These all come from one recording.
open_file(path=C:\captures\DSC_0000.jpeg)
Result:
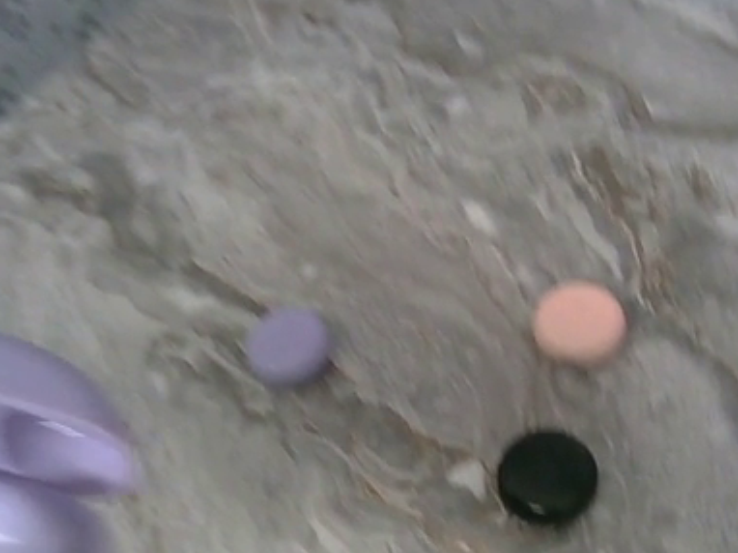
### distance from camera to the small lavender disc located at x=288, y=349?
Around 432 mm.

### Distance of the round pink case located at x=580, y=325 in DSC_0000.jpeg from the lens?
Around 405 mm.

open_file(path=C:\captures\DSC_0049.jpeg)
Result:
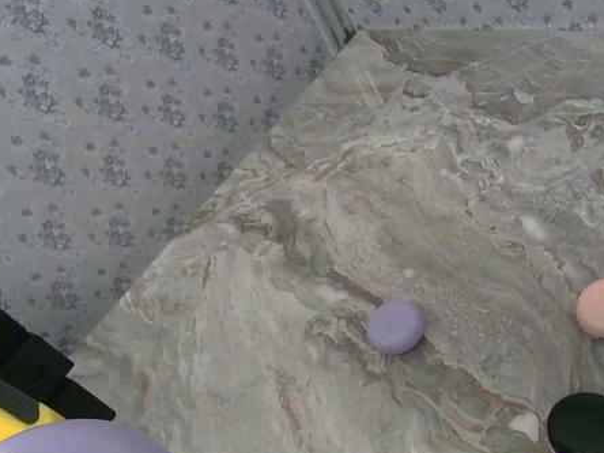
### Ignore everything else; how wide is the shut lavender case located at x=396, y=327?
Around 49 mm.

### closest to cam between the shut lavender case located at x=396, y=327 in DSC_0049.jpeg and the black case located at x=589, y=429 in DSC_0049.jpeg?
The black case.

